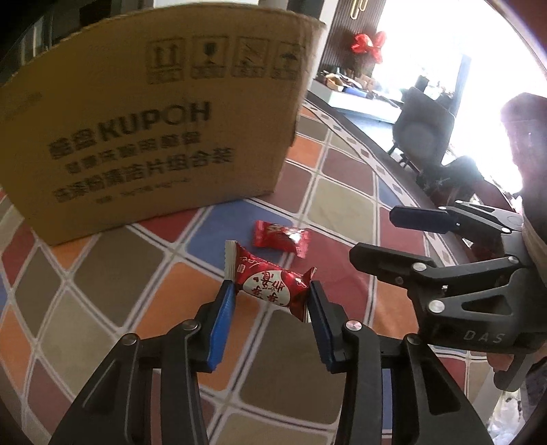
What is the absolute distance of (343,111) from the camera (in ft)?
6.63

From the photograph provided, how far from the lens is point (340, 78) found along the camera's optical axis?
67.47 inches

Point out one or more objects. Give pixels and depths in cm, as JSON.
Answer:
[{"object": "brown KUPOH cardboard box", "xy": [150, 126], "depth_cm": 9.0}, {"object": "red wrapped snack", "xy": [270, 282], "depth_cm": 11.7}, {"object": "patterned tablecloth", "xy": [342, 202], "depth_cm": 20.5}]

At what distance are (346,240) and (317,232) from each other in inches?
1.07

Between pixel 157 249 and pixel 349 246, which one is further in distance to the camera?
pixel 349 246

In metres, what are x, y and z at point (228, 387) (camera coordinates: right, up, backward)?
(-0.025, -0.092, -0.099)

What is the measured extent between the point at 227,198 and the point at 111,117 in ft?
0.37

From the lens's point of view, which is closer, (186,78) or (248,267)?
(186,78)

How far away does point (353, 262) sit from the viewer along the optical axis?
122 mm

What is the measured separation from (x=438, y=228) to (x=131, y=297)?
22.9 cm

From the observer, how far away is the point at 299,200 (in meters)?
0.19

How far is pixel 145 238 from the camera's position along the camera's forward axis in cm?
14.4

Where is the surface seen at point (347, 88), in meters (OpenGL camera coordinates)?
(0.811, 1.527, -1.727)

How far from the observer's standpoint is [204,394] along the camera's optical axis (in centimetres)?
9.3

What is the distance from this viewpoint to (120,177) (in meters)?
0.11

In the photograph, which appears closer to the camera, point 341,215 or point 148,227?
point 148,227

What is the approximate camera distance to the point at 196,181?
0.14 meters

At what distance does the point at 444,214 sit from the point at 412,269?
75 mm
